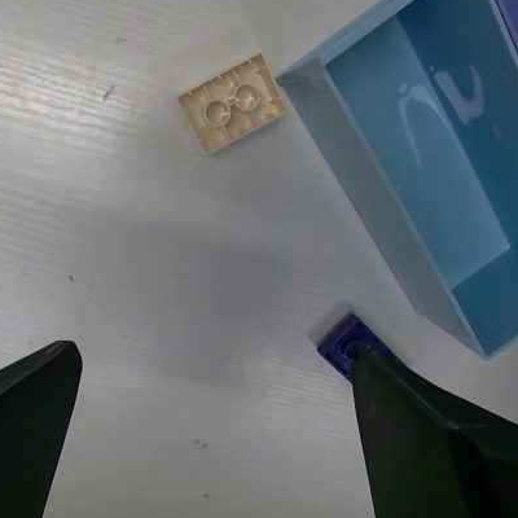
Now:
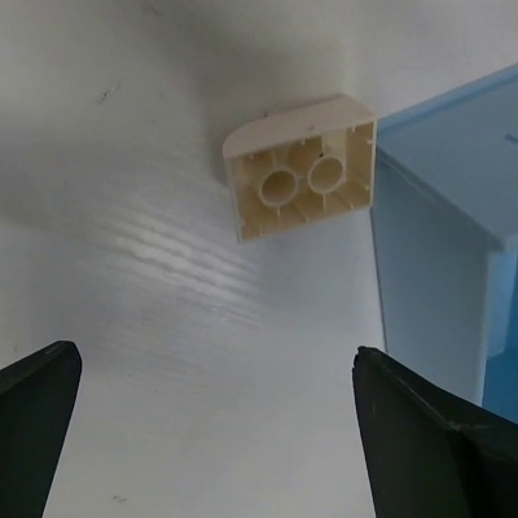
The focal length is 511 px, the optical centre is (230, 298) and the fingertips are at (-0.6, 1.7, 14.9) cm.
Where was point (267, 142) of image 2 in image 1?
[197, 82]
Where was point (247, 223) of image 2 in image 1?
[204, 140]
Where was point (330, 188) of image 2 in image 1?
[253, 106]
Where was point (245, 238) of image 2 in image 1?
[206, 152]
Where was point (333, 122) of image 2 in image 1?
[238, 62]
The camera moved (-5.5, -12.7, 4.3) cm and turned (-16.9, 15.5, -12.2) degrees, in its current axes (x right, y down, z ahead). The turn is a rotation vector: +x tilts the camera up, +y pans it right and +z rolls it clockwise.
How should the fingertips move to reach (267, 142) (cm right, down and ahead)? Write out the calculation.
Same point in image 1: (197, 82)
Lens distortion: small
Corrected for the turn = (197, 82) rotated by (16.9, -15.5, 12.2) degrees = (109, -165)
Disparity in y = -165 − 142 = -307 px
Pixels from centre = -165 − 298 = -463 px
Depth = (focal length × move down − pixels from centre × move ahead) / disparity = (511 × (-12.7) − (-463) × 4.3) / (-307) = (-6489.7 − (-1990.9)) / (-307) = -4498.8 / (-307) = 14.7 cm
Right of the camera = (x − centre x) × depth / focal length = (267 − 230) × 14.7 / 511 = 1.1 cm
Down from the camera = (y − centre y) × depth / focal length = (142 − 298) × 14.7 / 511 = -4.5 cm
From the fingertips = (right, down, depth) − fingertips = (1.1, -4.5, 14.7) − (-0.6, 1.7, 14.9) = (1.7, -6.2, -0.2) cm
Between the fingers? no
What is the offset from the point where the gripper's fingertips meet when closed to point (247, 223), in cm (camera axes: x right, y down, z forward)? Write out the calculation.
Same point in image 1: (204, 140)
Lens distortion: small
Corrected for the turn = (204, 140) rotated by (16.9, -15.5, 12.2) degrees = (105, -79)
Disparity in y = -79 − 223 = -302 px
Pixels from centre = -79 − 298 = -377 px
Depth = (focal length × move down − pixels from centre × move ahead) / disparity = (511 × (-12.7) − (-377) × 4.3) / (-302) = (-6489.7 − (-1621.1)) / (-302) = -4868.6 / (-302) = 16.1 cm
Right of the camera = (x − centre x) × depth / focal length = (247 − 230) × 16.1 / 511 = 0.5 cm
Down from the camera = (y − centre y) × depth / focal length = (223 − 298) × 16.1 / 511 = -2.4 cm
From the fingertips = (right, down, depth) − fingertips = (0.5, -2.4, 16.1) − (-0.6, 1.7, 14.9) = (1.1, -4.1, 1.2) cm
Between the fingers? no
